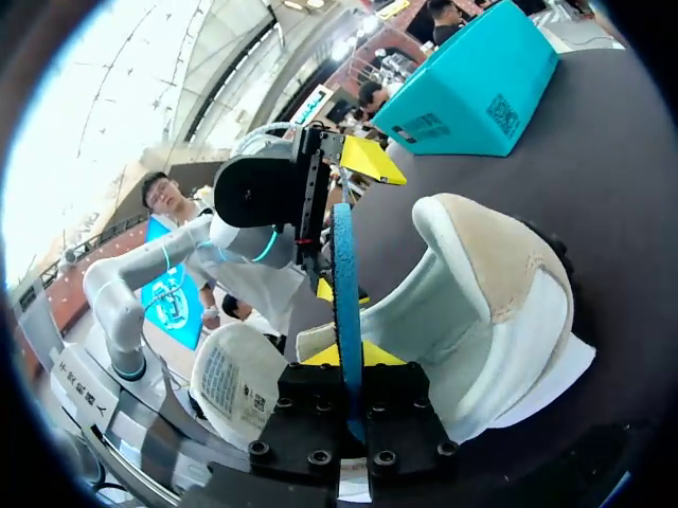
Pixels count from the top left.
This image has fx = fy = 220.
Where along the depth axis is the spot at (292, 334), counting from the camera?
Its depth is about 61.2 centimeters.

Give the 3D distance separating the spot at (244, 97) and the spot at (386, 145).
About 522.5 centimeters.

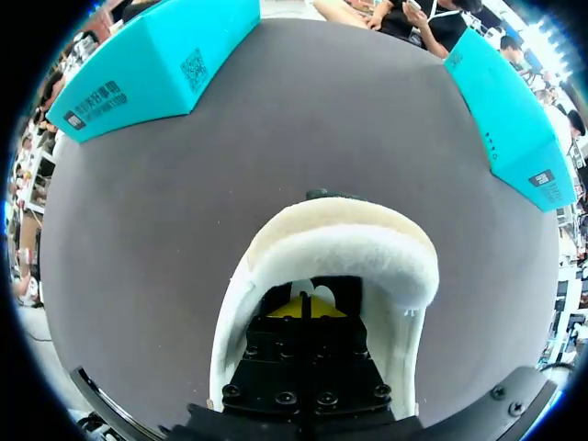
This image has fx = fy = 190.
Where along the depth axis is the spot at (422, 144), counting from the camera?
Its depth is about 17.5 centimeters.

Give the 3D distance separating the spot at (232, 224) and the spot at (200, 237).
About 3.1 centimeters.

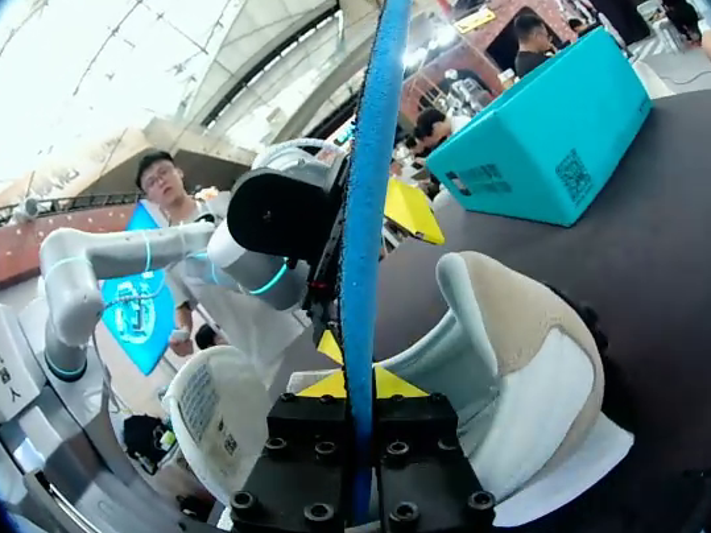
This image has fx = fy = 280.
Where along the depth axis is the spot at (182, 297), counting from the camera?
Its depth is about 95.8 centimeters.

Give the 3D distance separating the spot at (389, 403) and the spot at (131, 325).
About 197.8 centimeters.

